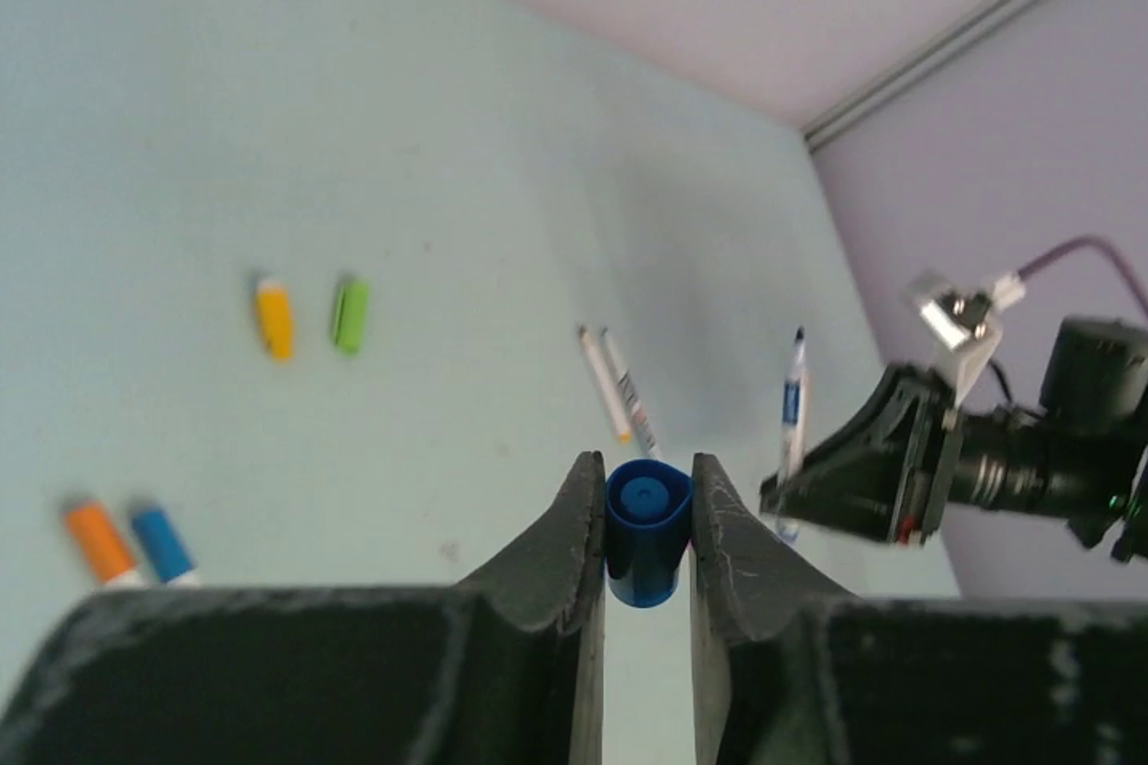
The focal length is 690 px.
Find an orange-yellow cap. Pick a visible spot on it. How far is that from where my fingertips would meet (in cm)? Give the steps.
Where the fingertips would meet: at (653, 467), depth ≈ 14.9 cm
Orange-yellow cap: at (106, 551), depth ≈ 26.4 cm
Ahead = object depth - fingertip depth = 26.4 - 14.9 = 11.5 cm
Right of the fingertips ≈ -21.4 cm
Down from the fingertips ≈ 4.6 cm
Distance = √(ahead² + right² + down²) = √(11.5² + (-21.4)² + 4.6²) = 24.7 cm
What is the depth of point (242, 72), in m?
0.380
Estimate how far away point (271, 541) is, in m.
0.314
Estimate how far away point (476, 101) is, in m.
0.500
